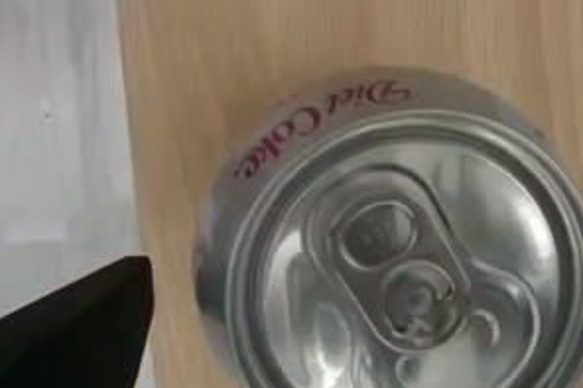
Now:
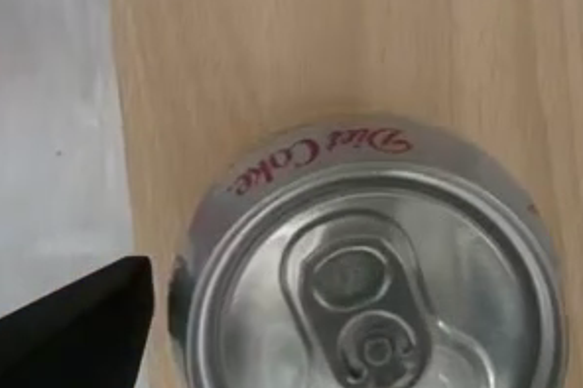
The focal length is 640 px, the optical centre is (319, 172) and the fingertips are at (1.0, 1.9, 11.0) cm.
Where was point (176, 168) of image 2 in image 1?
[182, 129]
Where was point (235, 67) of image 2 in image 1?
[244, 23]
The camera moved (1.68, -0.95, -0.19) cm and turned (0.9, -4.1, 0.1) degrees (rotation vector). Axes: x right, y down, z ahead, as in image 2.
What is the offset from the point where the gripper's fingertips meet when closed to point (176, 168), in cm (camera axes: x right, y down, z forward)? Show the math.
In image 1: (182, 129)
Lens distortion: small
Corrected for the turn = (182, 129) rotated by (-0.9, 4.1, -0.1) degrees = (229, 140)
Disparity in x = 229 - 176 = 53 px
Pixels from centre = 229 - 319 = -90 px
Depth = (focal length × move right - pixels from centre × move ahead) / disparity = (640 × 1.68 - (-90) × (-0.19)) / 53 = (1075.2 - 17.1) / 53 = 1058.1 / 53 = 20.0 cm
Right of the camera = (x - centre x) × depth / focal length = (176 - 319) × 20.0 / 640 = -4.5 cm
Down from the camera = (y - centre y) × depth / focal length = (168 - 172) × 20.0 / 640 = -0.1 cm
Offset = (right, down, depth) - fingertips = (-4.5, -0.1, 20.0) - (1.0, 1.9, 11.0) = (-5.5, -2.0, 9.0) cm
Between the fingers? no
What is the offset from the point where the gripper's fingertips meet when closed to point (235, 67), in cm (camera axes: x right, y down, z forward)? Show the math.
In image 1: (244, 23)
Lens distortion: small
Corrected for the turn = (244, 23) rotated by (-0.9, 4.1, -0.1) degrees = (290, 34)
Disparity in x = 290 - 235 = 55 px
Pixels from centre = 290 - 319 = -29 px
Depth = (focal length × move right - pixels from centre × move ahead) / disparity = (640 × 1.68 - (-29) × (-0.19)) / 55 = (1075.2 - 5.51) / 55 = 1069.69 / 55 = 19.4 cm
Right of the camera = (x - centre x) × depth / focal length = (235 - 319) × 19.4 / 640 = -2.5 cm
Down from the camera = (y - centre y) × depth / focal length = (67 - 172) × 19.4 / 640 = -3.2 cm
Offset = (right, down, depth) - fingertips = (-2.5, -3.2, 19.4) - (1.0, 1.9, 11.0) = (-3.5, -5.1, 8.4) cm
Between the fingers? no
